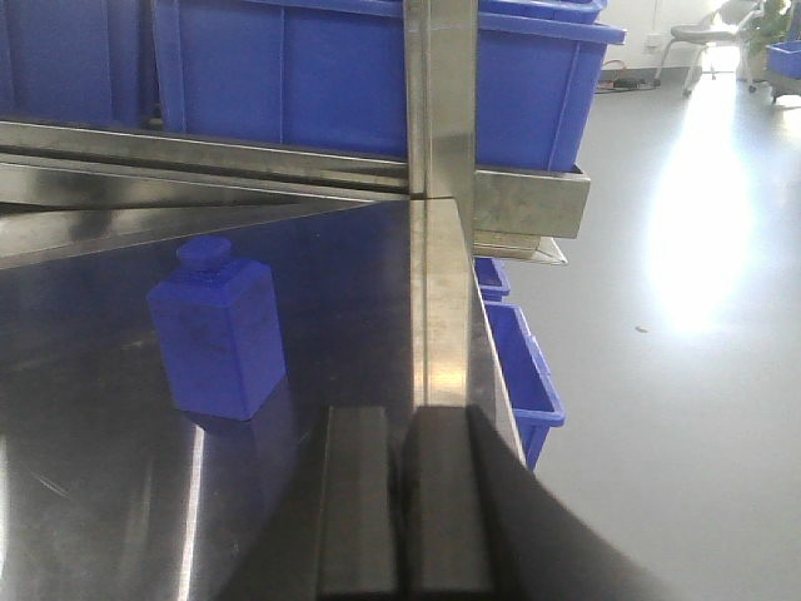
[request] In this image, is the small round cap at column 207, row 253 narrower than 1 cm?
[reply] no
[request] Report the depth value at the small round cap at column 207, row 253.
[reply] around 30.4 cm
